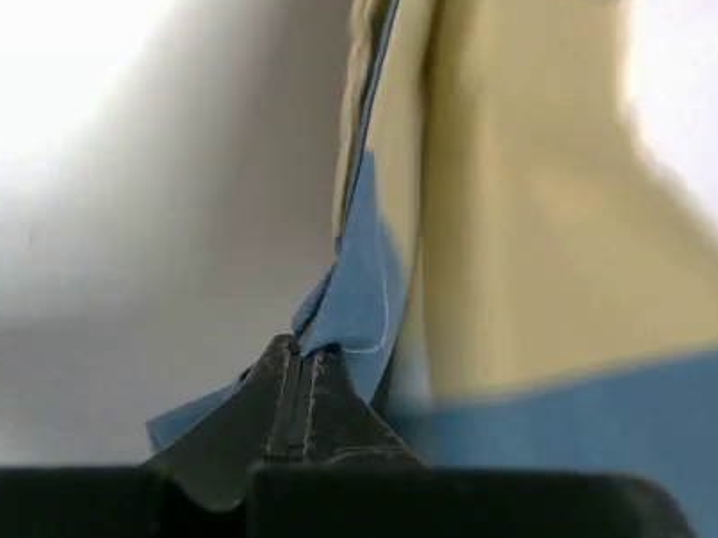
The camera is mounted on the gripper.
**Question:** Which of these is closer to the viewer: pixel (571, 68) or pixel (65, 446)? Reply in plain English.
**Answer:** That's pixel (65, 446).

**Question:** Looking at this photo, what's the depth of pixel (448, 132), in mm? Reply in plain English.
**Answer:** Roughly 292 mm from the viewpoint.

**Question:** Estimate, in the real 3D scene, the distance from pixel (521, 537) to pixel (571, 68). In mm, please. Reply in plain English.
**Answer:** Best guess: 357 mm.

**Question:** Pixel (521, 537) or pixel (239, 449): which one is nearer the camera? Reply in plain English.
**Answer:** Pixel (521, 537), by the look of it.

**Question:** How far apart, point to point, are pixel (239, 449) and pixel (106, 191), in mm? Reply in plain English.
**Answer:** About 209 mm, straight-line.

